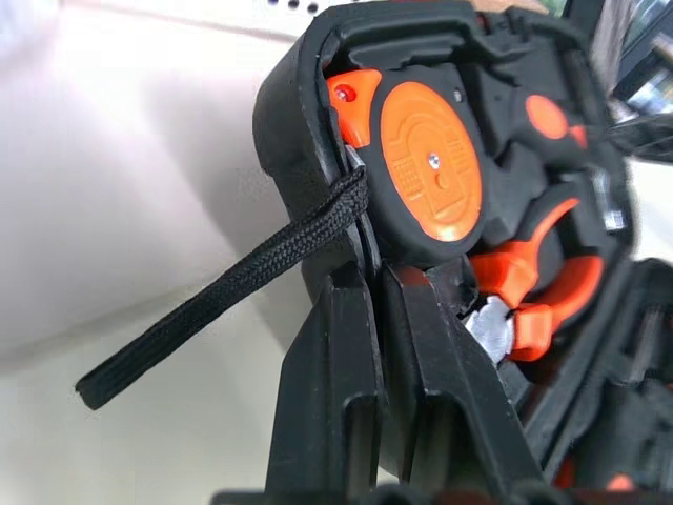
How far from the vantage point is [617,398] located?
141mm

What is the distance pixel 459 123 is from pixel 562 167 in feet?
0.257

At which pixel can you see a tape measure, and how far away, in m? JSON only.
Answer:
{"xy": [430, 158], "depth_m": 0.114}

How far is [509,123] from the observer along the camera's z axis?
15.6cm

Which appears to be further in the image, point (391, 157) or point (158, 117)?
point (158, 117)

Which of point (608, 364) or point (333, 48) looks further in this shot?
point (608, 364)

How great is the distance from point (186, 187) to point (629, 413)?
181mm

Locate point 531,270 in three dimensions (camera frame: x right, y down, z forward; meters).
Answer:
(0.064, 0.006, 0.135)

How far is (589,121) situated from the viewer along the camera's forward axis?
0.220m

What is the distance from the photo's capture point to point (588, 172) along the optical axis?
191 millimetres

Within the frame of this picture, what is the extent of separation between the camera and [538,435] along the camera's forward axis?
126mm

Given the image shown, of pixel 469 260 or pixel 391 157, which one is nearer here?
pixel 391 157

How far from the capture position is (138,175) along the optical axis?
160mm

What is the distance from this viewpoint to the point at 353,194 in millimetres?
89

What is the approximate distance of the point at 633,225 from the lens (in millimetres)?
202

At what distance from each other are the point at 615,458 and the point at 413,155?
11.5 cm

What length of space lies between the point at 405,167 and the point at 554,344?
94mm

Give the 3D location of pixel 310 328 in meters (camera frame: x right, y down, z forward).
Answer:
(-0.004, 0.013, 0.071)
